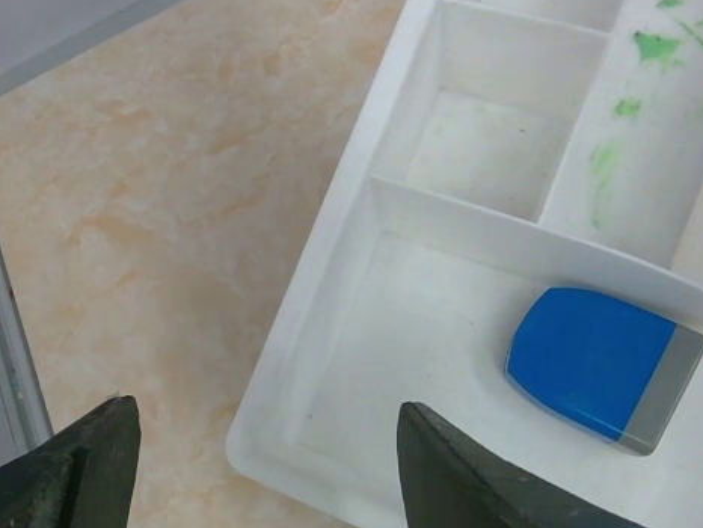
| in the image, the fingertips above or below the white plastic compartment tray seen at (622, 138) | Below |
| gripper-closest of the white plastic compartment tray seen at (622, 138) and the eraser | The eraser |
